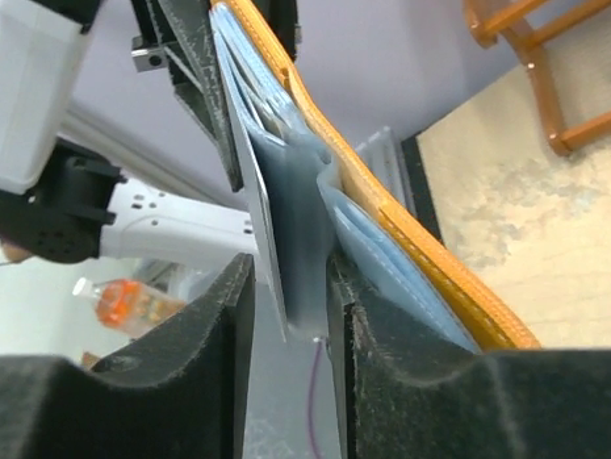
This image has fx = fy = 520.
At what distance from the camera does pixel <92, 128> appear, in cm?

75.5

Check which of pixel <86, 212> and pixel <238, 172> is farther from the camera.

pixel <86, 212>

Could you estimate how far pixel <526, 287> is from the camera, in cm?

49.9

Distance, pixel <238, 172> to pixel <133, 371>, in cm?

12.6

From this vantage point, how far off is pixel <280, 346>, in cm?

72.5

